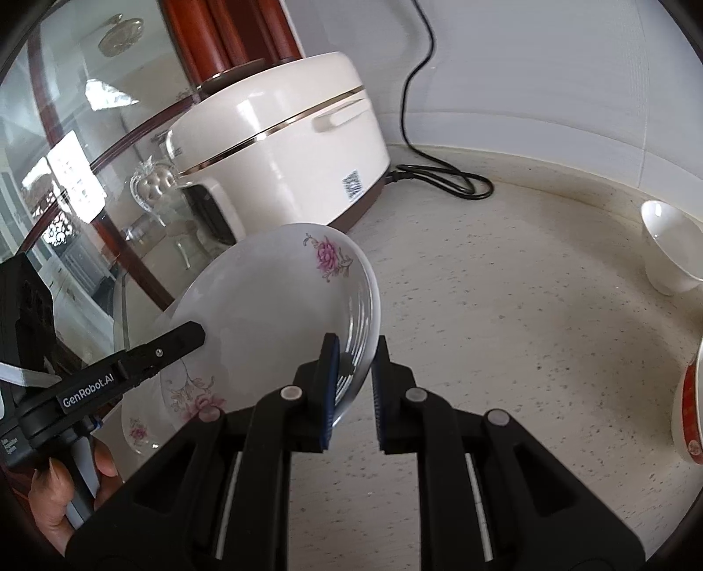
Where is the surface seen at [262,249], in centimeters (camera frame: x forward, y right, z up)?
(17.5, -6.1, 2.0)

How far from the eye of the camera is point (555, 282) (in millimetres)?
193

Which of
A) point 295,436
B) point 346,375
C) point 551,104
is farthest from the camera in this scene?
point 551,104

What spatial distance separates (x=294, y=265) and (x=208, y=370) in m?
0.09

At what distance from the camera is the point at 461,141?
33.4cm

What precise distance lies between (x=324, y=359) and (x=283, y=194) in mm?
191

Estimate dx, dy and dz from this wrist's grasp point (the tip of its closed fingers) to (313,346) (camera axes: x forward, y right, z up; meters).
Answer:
(0.008, -0.022, 0.001)

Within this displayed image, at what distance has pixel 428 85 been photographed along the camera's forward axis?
299mm

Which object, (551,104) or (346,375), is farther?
(551,104)

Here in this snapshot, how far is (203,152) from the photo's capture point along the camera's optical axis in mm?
203

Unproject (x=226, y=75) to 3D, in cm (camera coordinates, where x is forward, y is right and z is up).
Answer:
(21.4, -14.3, 22.7)

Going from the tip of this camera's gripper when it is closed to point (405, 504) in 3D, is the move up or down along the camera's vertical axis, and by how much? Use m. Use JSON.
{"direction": "down", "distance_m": 0.100}

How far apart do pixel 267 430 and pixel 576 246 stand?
0.30 metres

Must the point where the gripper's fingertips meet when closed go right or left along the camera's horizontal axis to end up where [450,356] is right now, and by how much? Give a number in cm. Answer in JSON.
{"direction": "right", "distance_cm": 7.0}

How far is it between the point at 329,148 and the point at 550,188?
0.28 metres

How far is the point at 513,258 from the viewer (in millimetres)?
229

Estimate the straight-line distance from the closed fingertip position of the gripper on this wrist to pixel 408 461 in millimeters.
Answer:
86

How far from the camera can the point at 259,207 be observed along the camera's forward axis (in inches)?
9.44

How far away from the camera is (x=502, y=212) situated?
0.914 feet

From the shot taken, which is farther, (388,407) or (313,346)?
(313,346)

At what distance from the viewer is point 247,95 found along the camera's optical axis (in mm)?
181

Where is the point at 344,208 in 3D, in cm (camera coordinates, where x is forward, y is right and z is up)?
(28.7, -1.0, 7.5)

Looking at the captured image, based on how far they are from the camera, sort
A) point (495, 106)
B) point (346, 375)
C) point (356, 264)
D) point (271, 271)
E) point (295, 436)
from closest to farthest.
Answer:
point (295, 436), point (346, 375), point (356, 264), point (271, 271), point (495, 106)

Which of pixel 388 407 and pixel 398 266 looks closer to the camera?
pixel 388 407

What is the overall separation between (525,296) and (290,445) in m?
0.21

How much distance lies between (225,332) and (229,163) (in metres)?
0.15

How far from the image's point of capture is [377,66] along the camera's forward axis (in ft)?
1.05
